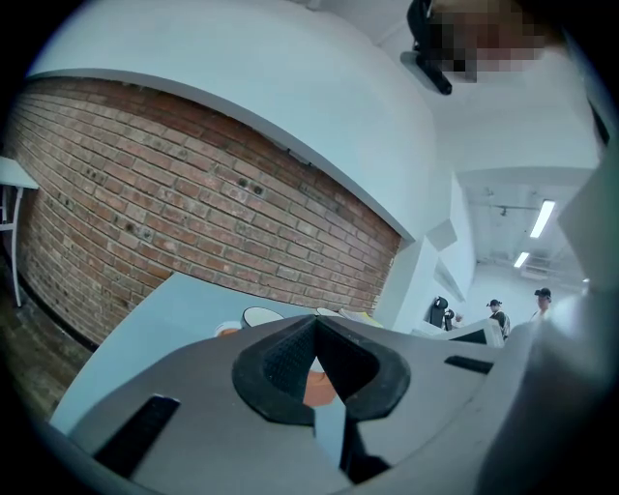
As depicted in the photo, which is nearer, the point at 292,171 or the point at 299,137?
the point at 299,137

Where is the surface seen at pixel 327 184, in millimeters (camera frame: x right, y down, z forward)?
(79, -317, 711)

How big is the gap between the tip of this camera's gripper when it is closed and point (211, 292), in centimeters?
54.3

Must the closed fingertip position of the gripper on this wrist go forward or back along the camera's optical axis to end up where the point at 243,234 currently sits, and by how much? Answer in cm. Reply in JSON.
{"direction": "forward", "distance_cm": 45.9}

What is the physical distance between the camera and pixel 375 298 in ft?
3.33

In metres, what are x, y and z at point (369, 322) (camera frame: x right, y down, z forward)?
(0.363, 0.480, 0.821)

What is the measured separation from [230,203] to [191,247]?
0.23m

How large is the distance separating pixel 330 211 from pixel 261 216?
34.5 cm

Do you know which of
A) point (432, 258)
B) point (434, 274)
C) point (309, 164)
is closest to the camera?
point (309, 164)

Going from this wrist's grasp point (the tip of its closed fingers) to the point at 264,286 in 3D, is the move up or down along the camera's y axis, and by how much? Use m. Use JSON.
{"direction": "down", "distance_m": 0.132}

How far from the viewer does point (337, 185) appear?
736 mm

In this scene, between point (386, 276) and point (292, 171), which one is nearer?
point (292, 171)

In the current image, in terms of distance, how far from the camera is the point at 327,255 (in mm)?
766

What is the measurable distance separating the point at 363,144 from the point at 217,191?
70.0 centimetres

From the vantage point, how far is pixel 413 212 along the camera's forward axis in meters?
0.88

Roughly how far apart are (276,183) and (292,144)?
0.580 feet

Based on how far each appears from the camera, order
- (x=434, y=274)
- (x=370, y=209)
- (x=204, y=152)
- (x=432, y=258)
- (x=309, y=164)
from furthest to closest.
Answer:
(x=434, y=274) → (x=432, y=258) → (x=370, y=209) → (x=309, y=164) → (x=204, y=152)

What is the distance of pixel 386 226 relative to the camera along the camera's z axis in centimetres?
96.0

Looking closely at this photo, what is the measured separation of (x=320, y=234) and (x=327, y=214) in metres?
0.11

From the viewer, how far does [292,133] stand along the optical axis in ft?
1.53

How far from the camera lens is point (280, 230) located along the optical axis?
636mm

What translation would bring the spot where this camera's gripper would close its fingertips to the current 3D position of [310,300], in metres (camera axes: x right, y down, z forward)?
(-0.013, 0.238, 0.646)

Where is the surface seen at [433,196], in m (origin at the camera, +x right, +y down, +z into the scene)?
(0.941, -0.382, 0.905)

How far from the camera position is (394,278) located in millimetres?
995

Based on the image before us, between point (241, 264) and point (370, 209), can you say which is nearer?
point (241, 264)

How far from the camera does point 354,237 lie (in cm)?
83.6

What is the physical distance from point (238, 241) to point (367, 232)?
0.72 meters
